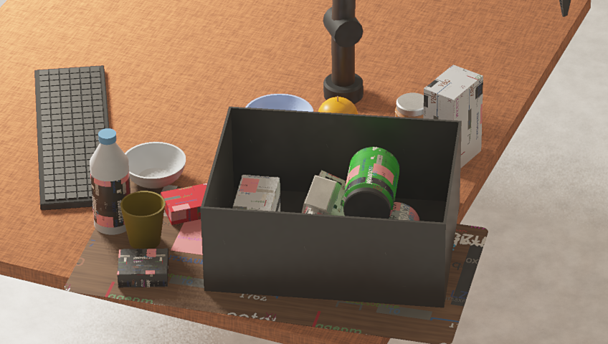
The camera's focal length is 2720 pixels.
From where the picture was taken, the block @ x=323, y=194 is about 4.54 m away.
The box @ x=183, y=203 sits 4.68 m from the camera.
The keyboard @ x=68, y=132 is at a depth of 4.88 m.
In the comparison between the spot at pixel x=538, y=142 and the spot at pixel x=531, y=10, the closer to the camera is the spot at pixel x=531, y=10.
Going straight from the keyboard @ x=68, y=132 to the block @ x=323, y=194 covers 0.58 m.
